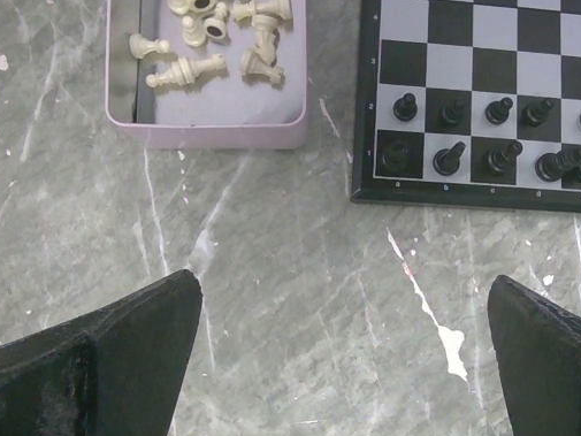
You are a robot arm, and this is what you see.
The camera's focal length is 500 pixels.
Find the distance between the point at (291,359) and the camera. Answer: I'd estimate 325 millimeters.
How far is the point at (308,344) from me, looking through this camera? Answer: That's 325 millimeters.
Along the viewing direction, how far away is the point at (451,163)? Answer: It's about 308 millimeters away.
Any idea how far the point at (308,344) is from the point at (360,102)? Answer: My estimate is 162 millimeters.
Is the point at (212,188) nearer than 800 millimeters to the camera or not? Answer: yep
